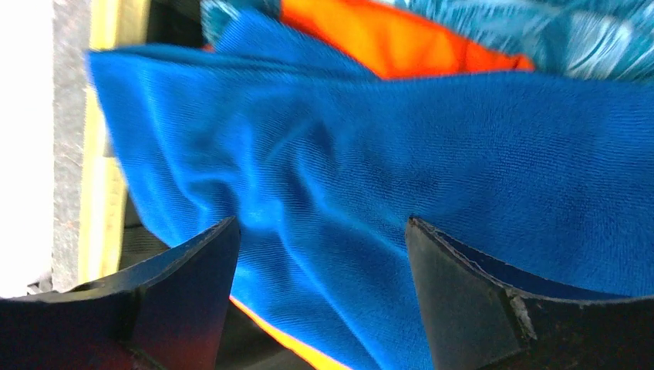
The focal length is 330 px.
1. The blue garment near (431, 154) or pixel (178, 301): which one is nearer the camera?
It's pixel (178, 301).
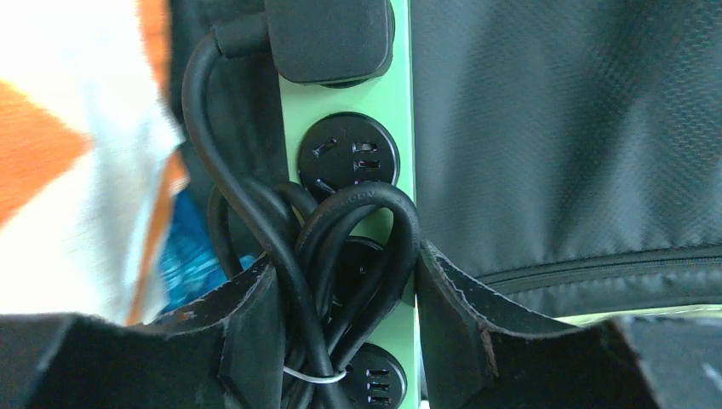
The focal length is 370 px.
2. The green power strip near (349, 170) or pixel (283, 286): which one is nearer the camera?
It's pixel (283, 286).
